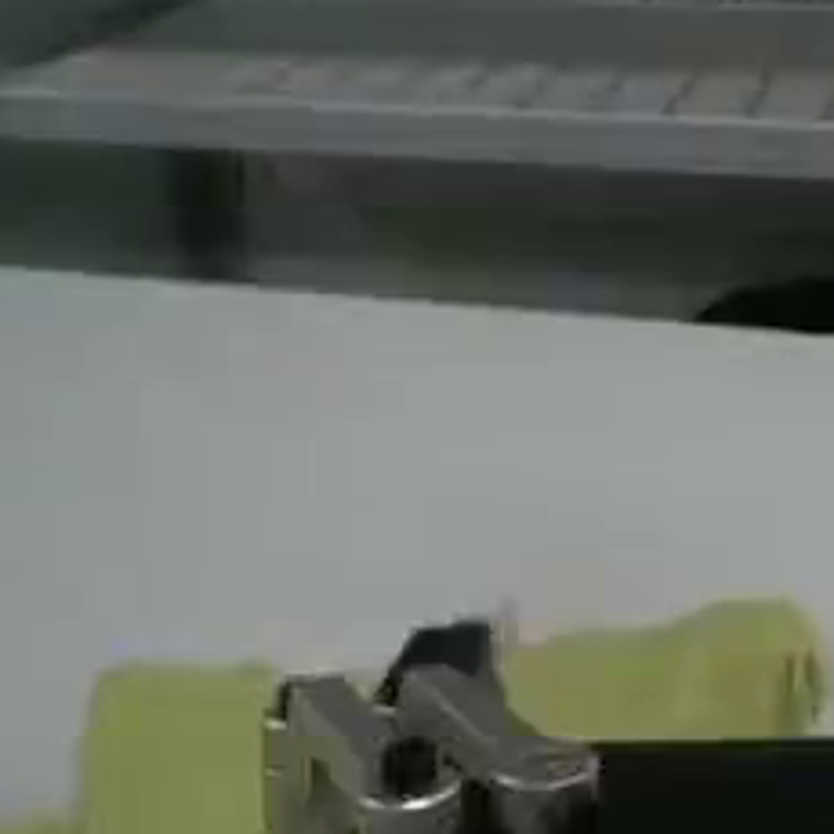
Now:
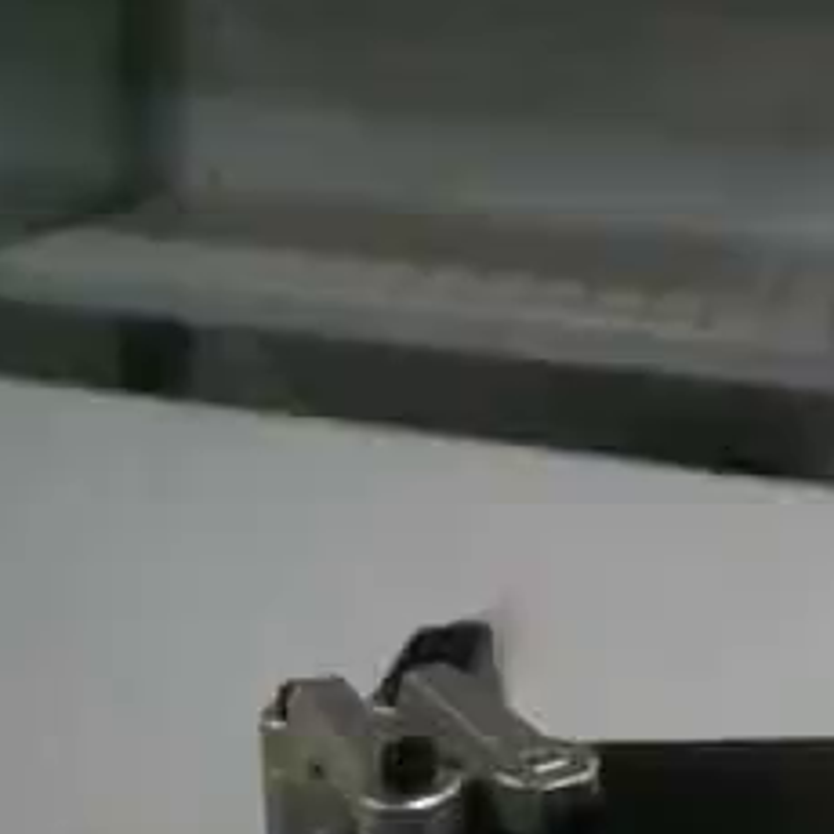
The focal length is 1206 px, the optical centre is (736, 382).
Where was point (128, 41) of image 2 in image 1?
out of view
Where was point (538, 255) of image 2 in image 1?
[626, 41]
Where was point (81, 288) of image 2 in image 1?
[92, 120]
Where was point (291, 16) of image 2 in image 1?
out of view
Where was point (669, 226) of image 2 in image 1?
out of view
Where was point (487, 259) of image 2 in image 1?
[565, 50]
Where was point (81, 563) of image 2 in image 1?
out of view
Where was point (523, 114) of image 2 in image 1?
out of view
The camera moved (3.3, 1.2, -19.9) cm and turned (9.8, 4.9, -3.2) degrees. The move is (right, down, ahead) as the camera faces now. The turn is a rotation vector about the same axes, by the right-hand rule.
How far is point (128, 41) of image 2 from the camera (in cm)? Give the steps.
Same point in image 1: out of view, so can't triangulate
Depth ≈ 137.3 cm
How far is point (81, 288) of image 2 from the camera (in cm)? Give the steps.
Same point in image 1: (92, 120)
Lens distortion: small
Without the rotation = (92, 120) rotated by (-9.8, -4.9, 3.2) degrees = (-18, 284)
Shift in x = -18 - 81 = -99 px
Pixels from centre = -18 - 736 = -754 px
Depth = (focal length · move right - pixels from centre · move ahead) / shift = (1206 · 3.3 - (-754) · (-19.9)) / (-99) = (3979.8 - 15004.6) / (-99) = -11024.8 / (-99) = 111.4 cm
